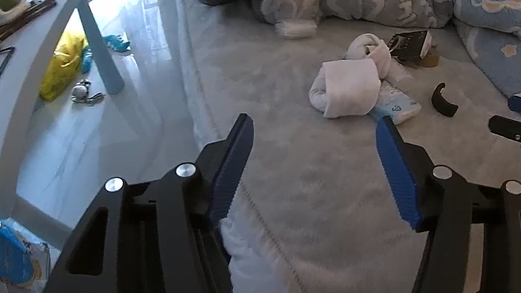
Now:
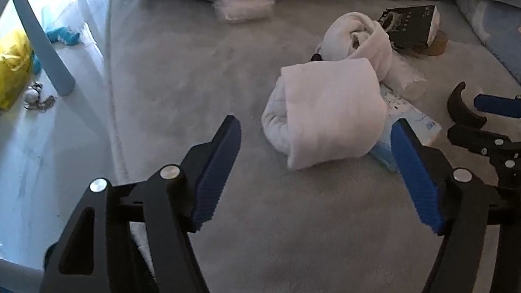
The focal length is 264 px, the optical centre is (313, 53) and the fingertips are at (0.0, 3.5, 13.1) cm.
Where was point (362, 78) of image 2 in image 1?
[368, 69]
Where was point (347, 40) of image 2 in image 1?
[362, 50]
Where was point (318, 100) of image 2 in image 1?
[343, 79]
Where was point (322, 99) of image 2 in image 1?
[345, 78]
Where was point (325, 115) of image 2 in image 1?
[346, 85]
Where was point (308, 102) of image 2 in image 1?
[337, 80]
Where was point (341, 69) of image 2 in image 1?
[357, 64]
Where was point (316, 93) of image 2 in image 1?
[342, 75]
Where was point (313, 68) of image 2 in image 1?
[341, 63]
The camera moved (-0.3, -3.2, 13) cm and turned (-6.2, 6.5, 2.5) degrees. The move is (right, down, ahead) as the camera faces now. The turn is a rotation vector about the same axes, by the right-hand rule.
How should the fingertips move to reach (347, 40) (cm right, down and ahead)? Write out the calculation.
Match in image 1: (362, 50)
Lens distortion: small
With the camera's turn undone = (362, 50) rotated by (6.2, -6.5, -2.5) degrees = (331, 20)
Parallax in y = 20 - 40 = -20 px
Pixels from centre = 20 - 53 = -33 px
Depth = (focal length * move down - pixels from centre * move ahead) / parallax = (264 * (-3.2) - (-33) * 13) / (-20) = (-844.8 - (-429)) / (-20) = -415.8 / (-20) = 20.8 cm
Right of the camera = (x - centre x) * depth / focal length = (347 - 313) * 20.8 / 264 = 2.7 cm
Down from the camera = (y - centre y) * depth / focal length = (40 - 53) * 20.8 / 264 = -1.0 cm
From the fingertips = (right, down, depth) - fingertips = (2.7, -1.0, 20.8) - (0.0, 3.5, 13.1) = (2.7, -4.5, 7.7) cm
If I closed now, would that point be between the fingertips? no
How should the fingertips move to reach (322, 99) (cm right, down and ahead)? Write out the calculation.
Match in image 1: (345, 78)
Lens distortion: small
With the camera's turn undone = (345, 78) rotated by (6.2, -6.5, -2.5) degrees = (315, 49)
Parallax in y = 49 - 99 = -50 px
Pixels from centre = 49 - 53 = -4 px
Depth = (focal length * move down - pixels from centre * move ahead) / parallax = (264 * (-3.2) - (-4) * 13) / (-50) = (-844.8 - (-52)) / (-50) = -792.8 / (-50) = 15.9 cm
Right of the camera = (x - centre x) * depth / focal length = (322 - 313) * 15.9 / 264 = 0.5 cm
Down from the camera = (y - centre y) * depth / focal length = (99 - 53) * 15.9 / 264 = 2.8 cm
From the fingertips = (right, down, depth) - fingertips = (0.5, 2.8, 15.9) - (0.0, 3.5, 13.1) = (0.5, -0.7, 2.8) cm
If I closed now, would that point be between the fingertips? no
